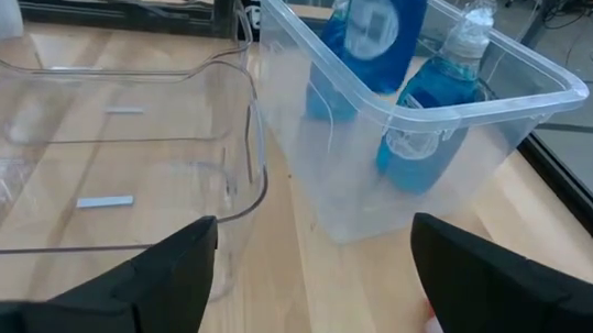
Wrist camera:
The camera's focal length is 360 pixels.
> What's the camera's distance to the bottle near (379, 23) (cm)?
31
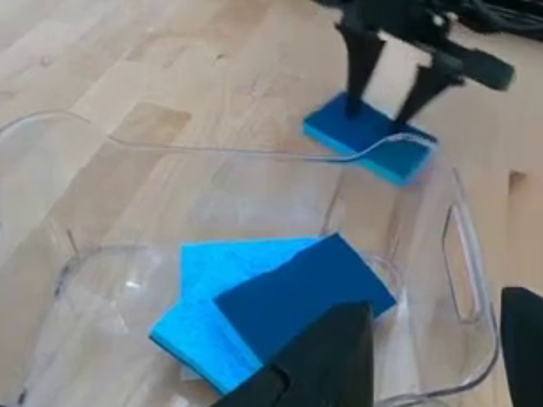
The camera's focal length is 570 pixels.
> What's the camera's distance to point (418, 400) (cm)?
33
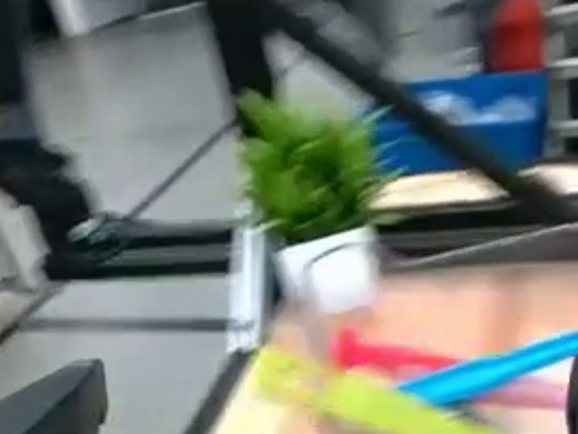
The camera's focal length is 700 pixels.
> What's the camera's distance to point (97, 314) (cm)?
236
